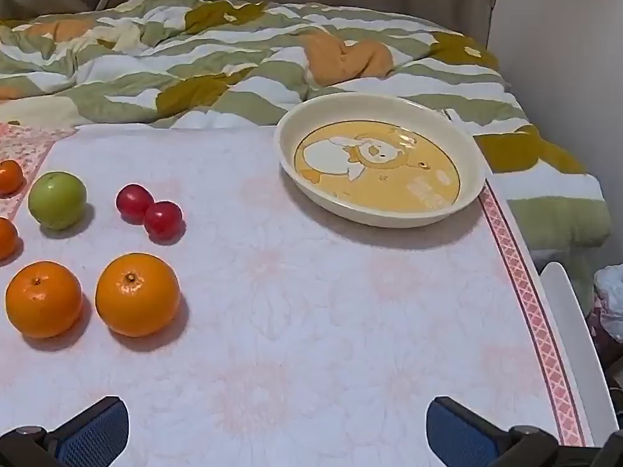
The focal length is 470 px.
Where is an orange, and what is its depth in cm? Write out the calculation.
Location: (136, 288)
Edges: (131, 336), (144, 254)
Apparent size = √((144 - 131)² + (336 - 254)²) = 83 px
Physical size ≈ 5.6 cm
Distance from the camera = focal length · physical size / apparent size = 470 · 5.6 / 83 = 31.7 cm
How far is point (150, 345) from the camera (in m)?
0.320
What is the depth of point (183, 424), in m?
0.285
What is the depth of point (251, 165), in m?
0.441
